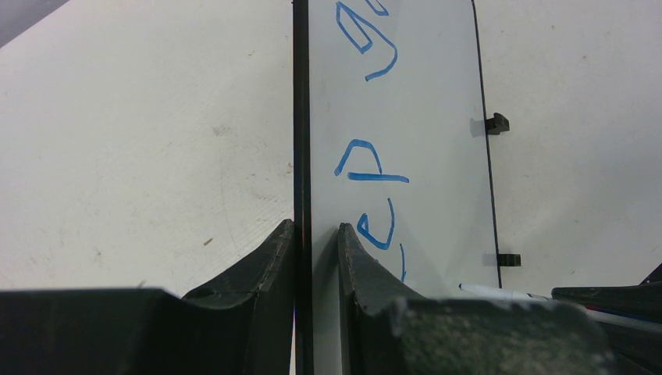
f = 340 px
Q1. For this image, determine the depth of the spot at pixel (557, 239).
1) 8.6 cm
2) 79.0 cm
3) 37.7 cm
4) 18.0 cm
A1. 3) 37.7 cm

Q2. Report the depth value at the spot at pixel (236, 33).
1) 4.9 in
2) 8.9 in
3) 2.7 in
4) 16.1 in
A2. 4) 16.1 in

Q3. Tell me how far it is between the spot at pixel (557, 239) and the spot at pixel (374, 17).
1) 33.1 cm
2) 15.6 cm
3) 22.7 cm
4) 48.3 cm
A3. 1) 33.1 cm

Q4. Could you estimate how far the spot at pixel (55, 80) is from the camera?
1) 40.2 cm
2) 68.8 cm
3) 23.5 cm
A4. 1) 40.2 cm

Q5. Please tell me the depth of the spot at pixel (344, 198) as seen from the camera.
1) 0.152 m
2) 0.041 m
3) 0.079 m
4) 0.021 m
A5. 1) 0.152 m

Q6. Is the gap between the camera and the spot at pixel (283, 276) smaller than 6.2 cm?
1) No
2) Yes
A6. 1) No

